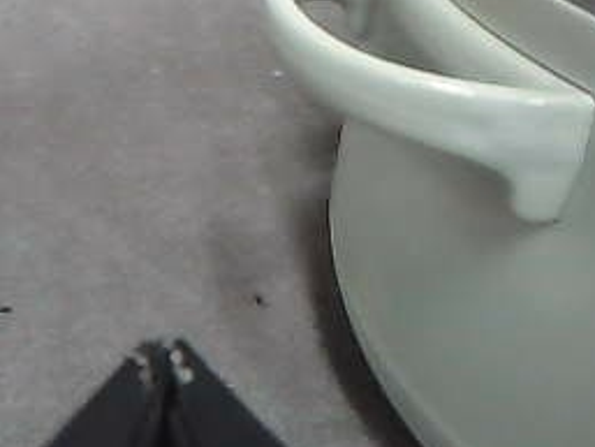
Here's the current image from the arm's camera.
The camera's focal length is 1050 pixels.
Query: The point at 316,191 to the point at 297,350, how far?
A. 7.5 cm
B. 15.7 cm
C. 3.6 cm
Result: A.
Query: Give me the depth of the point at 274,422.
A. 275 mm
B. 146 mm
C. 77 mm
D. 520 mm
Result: A.
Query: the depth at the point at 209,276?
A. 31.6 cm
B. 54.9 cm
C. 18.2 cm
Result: A.
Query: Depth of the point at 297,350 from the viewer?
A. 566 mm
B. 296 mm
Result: B.
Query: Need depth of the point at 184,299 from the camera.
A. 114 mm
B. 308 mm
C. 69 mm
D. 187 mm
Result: B.
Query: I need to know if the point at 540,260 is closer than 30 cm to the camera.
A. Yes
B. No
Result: A.
